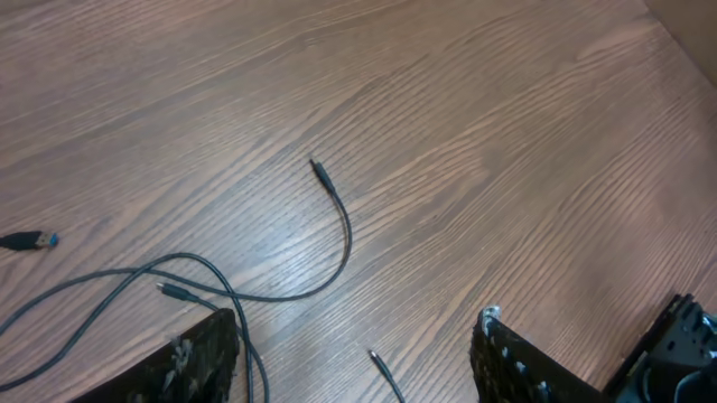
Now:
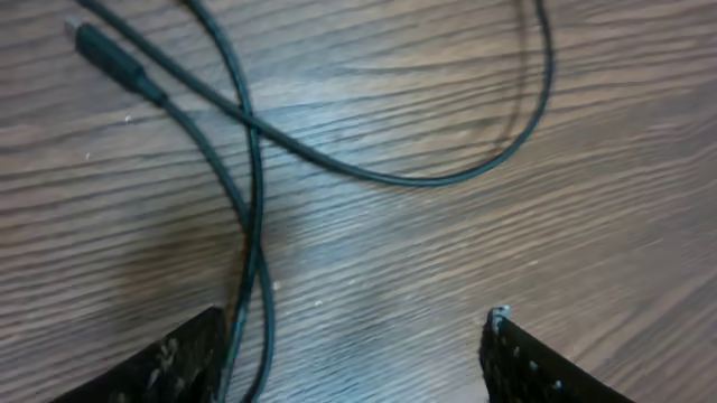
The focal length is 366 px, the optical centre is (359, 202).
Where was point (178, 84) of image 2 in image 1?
[200, 290]
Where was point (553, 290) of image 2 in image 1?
[389, 317]
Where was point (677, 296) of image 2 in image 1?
[457, 297]
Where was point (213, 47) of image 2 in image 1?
[210, 271]
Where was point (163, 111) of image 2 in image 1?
[197, 303]
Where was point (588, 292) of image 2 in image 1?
[408, 312]
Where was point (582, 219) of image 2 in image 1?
[393, 280]
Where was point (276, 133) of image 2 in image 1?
[243, 296]
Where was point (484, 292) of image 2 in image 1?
[355, 329]
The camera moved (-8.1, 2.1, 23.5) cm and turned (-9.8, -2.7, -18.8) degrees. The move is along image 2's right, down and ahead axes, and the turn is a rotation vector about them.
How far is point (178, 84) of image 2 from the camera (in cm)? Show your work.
Match in image 1: (200, 290)
Lens distortion: small
Without the rotation = (200, 290) rotated by (9.8, 2.7, 18.8) degrees = (213, 175)
Disparity in y = 175 − 84 = 91 px
Pixels from centre = 175 − 202 = -27 px
Depth = (focal length × move down − pixels from centre × move ahead) / disparity = (366 × 2.1 − (-27) × 23.5) / 91 = (768.6 − (-634.5)) / 91 = 1403.1 / 91 = 15.4 cm
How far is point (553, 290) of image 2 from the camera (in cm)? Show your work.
Match in image 1: (389, 317)
Lens distortion: small
Without the rotation = (389, 317) rotated by (9.8, 2.7, 18.8) degrees = (377, 258)
Disparity in x = 377 − 553 = -176 px
Pixels from centre = 377 − 359 = 18 px
Depth = (focal length × move right − pixels from centre × move ahead) / disparity = (366 × (-8.1) − 18 × 23.5) / (-176) = (-2964.6 − 423) / (-176) = -3387.6 / (-176) = 19.2 cm
